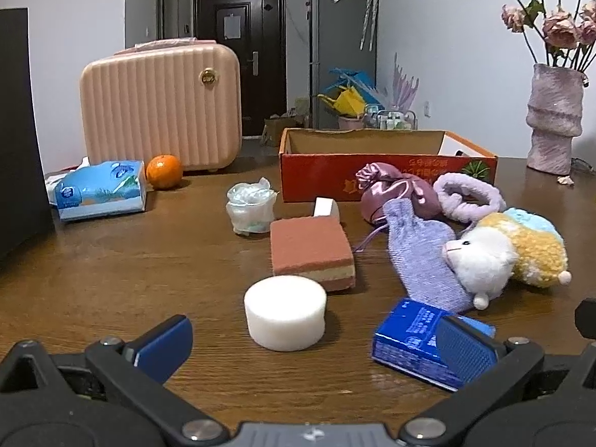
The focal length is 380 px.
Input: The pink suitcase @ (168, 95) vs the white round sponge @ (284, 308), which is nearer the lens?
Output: The white round sponge.
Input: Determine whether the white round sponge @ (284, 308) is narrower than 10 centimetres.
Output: Yes.
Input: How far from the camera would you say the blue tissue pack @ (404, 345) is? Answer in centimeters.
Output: Its depth is about 23.3 centimetres.
